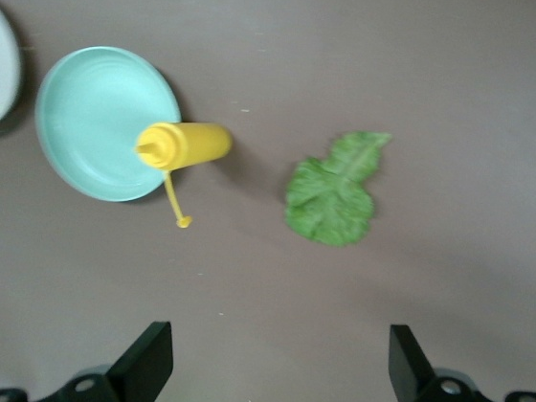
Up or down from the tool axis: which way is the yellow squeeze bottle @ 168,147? up
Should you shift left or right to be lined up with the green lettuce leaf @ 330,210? right
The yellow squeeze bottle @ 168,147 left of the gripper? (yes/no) yes
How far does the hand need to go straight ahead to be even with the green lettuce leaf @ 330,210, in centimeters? 32.0cm
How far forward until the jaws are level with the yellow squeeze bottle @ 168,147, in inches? 7.5in
